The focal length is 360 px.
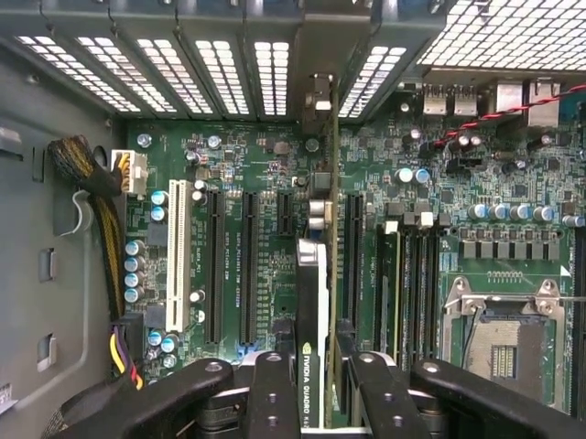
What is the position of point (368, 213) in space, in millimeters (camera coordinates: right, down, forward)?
(46, -6, 219)

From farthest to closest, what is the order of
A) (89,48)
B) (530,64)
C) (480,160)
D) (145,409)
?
(480,160)
(530,64)
(89,48)
(145,409)

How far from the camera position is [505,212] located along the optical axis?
0.219 metres

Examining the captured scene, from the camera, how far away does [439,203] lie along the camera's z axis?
0.721ft

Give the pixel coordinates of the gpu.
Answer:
(311, 292)

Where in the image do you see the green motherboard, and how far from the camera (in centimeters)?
(256, 155), 21.7 centimeters

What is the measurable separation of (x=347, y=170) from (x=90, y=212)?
0.464 ft

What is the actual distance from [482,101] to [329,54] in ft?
0.408

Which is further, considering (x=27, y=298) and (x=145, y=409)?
(x=27, y=298)

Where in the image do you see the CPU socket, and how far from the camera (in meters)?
(499,334), 0.218 meters

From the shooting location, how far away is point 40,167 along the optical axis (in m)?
0.150

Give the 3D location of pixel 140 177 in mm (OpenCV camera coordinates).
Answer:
(-85, -26, 203)

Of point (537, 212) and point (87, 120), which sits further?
point (537, 212)

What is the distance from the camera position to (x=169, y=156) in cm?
21.5

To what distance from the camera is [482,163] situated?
21.4cm

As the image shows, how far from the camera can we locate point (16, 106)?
0.135 meters

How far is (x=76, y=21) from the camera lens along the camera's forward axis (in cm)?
11.1

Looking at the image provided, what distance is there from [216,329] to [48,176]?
11.8cm

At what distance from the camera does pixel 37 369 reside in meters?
0.150

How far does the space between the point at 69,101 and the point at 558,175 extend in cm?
27.7
